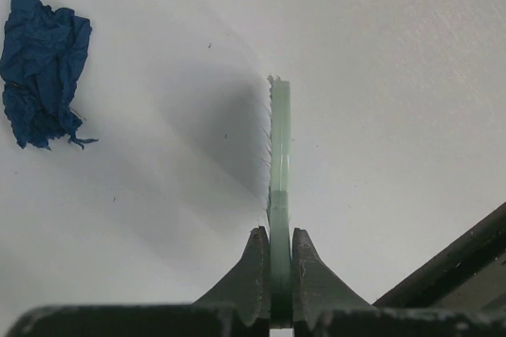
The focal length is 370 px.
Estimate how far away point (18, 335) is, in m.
0.042
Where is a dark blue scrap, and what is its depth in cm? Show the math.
Location: (45, 54)
Endpoints: (42, 5), (49, 139)
Span in the image = sqrt((49 - 42)**2 + (139 - 5)**2) = 134 px
Physical span ~ 9.8 cm
Distance = focal length * physical span / span in the image = 370 * 9.8 / 134 = 27.1 cm
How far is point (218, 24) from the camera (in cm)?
28.5
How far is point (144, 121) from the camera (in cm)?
30.4
